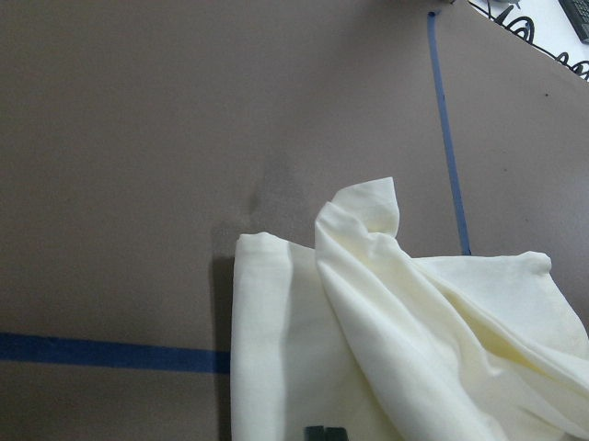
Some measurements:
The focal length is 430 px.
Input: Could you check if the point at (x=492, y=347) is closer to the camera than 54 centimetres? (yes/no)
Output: yes
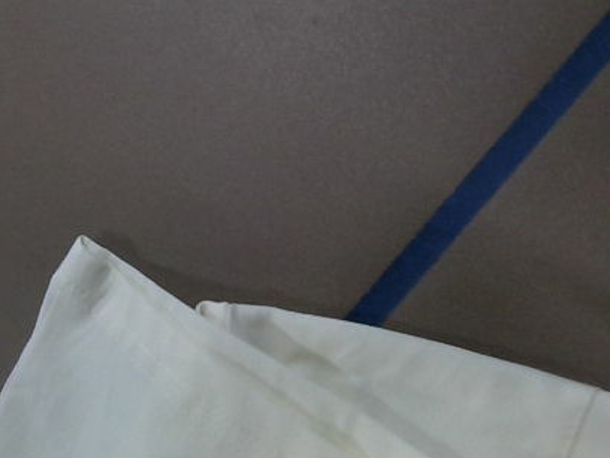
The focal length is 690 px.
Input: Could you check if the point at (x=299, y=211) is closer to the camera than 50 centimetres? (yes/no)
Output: yes
